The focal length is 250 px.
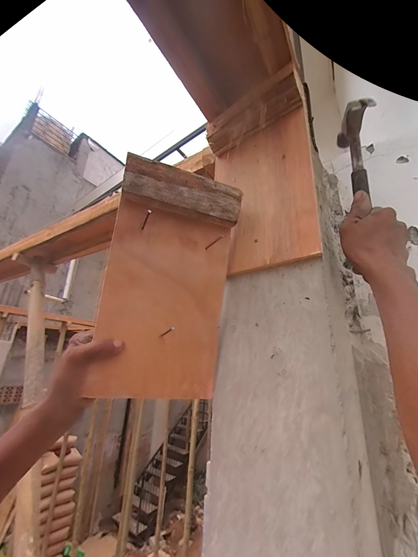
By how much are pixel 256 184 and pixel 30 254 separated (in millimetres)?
1431

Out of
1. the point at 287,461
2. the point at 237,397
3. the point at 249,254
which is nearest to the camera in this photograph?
the point at 287,461

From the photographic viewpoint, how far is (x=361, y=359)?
0.351 meters

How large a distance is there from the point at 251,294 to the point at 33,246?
1312mm

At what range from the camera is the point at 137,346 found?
1.147ft

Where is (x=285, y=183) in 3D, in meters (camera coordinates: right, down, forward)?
(0.121, -0.150, 0.387)

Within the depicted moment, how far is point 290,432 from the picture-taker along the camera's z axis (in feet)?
0.959

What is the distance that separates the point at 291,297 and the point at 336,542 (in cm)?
25.3

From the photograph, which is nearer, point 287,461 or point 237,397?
point 287,461

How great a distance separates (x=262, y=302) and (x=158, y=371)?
0.180m

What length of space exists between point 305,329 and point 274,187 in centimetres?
23.1

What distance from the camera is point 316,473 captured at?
10.44 inches

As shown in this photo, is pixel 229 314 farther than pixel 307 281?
Yes

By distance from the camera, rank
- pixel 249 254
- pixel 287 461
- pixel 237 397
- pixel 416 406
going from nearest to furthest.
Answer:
pixel 416 406 < pixel 287 461 < pixel 237 397 < pixel 249 254

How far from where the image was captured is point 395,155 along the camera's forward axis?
1.461 feet

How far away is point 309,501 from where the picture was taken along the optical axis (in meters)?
0.262

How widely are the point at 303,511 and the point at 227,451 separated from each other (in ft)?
0.343

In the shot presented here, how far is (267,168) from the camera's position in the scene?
42.3cm

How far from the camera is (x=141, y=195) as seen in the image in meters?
0.348

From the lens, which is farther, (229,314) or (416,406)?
(229,314)

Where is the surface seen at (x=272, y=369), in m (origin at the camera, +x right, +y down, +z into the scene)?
(0.084, 0.122, 0.327)

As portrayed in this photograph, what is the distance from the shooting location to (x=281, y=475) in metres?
0.285

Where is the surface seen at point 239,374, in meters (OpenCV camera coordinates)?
(0.044, 0.140, 0.355)
